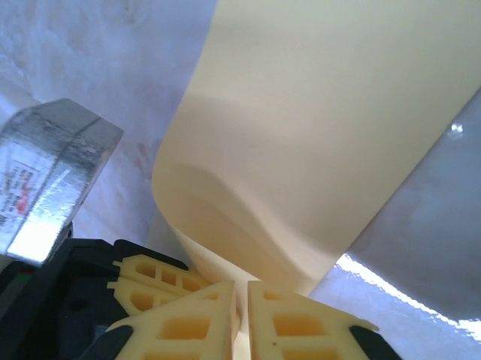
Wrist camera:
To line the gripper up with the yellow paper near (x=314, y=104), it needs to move 0.025 m right.
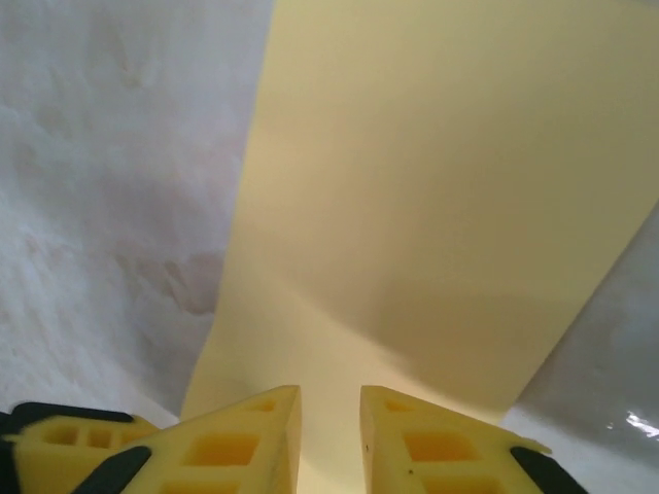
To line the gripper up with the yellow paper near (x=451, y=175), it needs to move 0.027 m right.
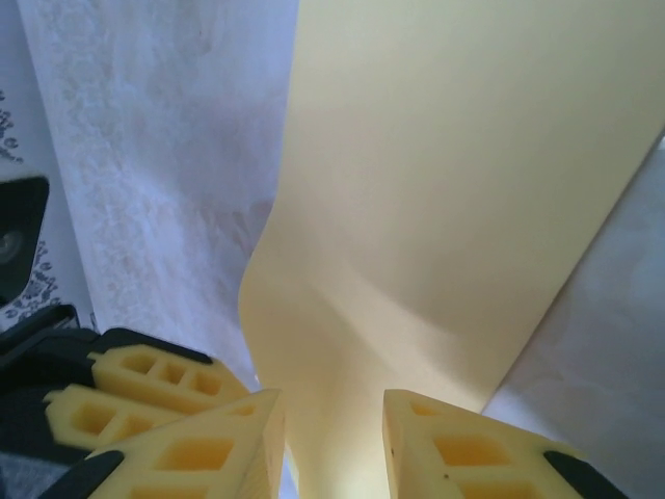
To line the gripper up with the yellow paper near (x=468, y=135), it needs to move 0.028 m right.
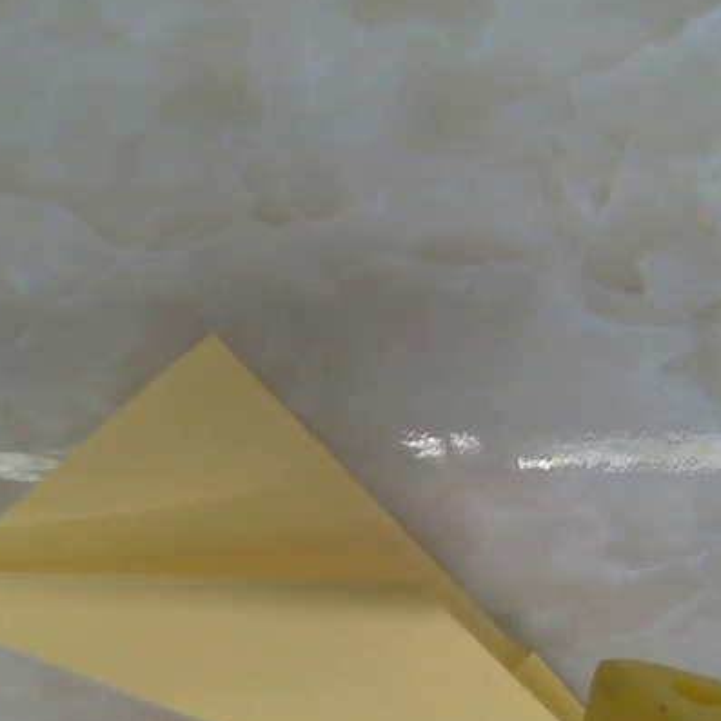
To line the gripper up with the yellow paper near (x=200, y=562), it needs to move 0.017 m left.
